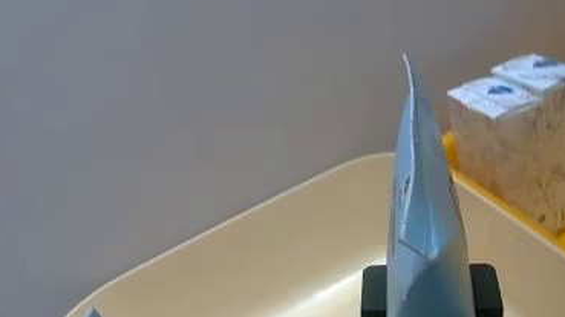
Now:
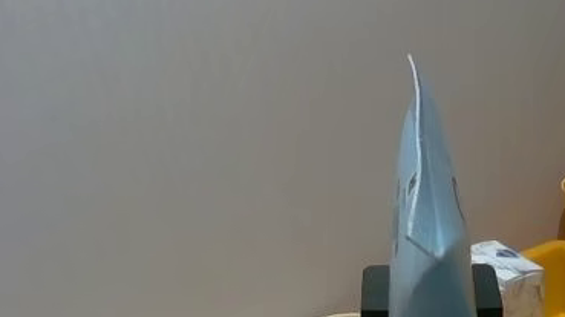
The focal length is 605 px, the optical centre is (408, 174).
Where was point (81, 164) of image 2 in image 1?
[28, 7]
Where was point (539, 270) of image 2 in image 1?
out of view
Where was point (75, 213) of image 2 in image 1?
[37, 66]
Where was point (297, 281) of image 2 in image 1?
[309, 124]
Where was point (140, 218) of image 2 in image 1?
[112, 65]
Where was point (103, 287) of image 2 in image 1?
[90, 147]
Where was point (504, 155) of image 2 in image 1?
out of view
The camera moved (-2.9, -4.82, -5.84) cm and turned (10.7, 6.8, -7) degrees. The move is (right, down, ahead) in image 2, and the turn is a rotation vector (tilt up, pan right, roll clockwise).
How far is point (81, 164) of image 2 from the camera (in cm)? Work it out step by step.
In image 1: (28, 7)
Lens distortion: too large to triangulate
Depth by eye ≈ 34.8 cm
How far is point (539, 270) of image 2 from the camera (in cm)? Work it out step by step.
In image 1: out of view, so can't triangulate
Depth by eye ≈ 42.4 cm
